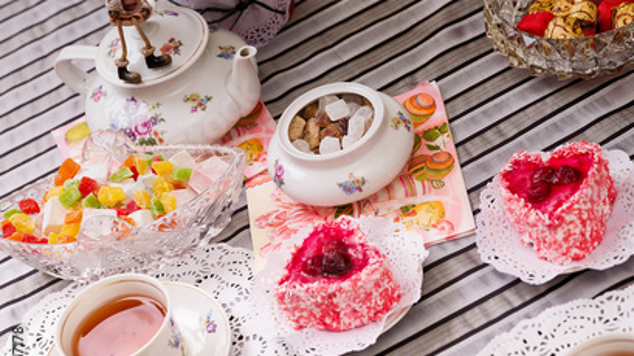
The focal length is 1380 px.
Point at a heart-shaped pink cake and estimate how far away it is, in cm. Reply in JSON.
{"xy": [337, 280], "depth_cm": 97.0}
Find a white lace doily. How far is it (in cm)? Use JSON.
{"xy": [602, 257], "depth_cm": 97.5}
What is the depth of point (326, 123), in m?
1.082
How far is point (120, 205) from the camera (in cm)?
108.0
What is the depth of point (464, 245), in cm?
104.4
